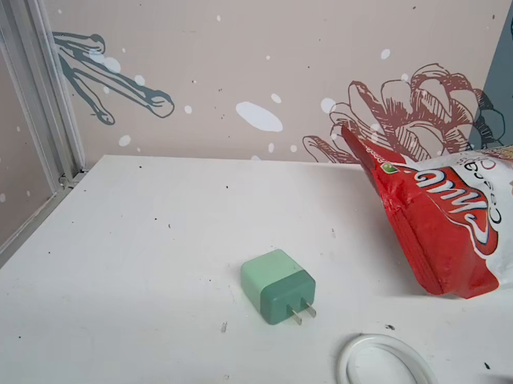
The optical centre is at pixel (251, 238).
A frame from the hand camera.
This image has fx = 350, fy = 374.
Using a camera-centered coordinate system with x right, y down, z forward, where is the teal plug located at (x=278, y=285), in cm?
[2.0, 3.5, 25.0]
